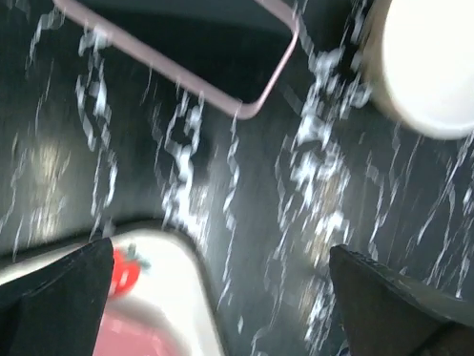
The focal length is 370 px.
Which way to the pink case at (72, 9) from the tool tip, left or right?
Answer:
left
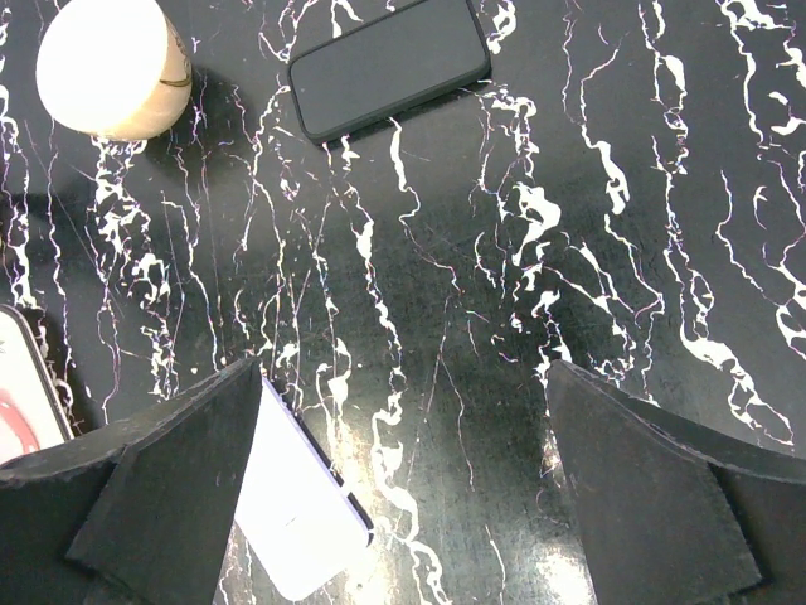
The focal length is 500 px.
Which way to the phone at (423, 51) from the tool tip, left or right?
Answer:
right
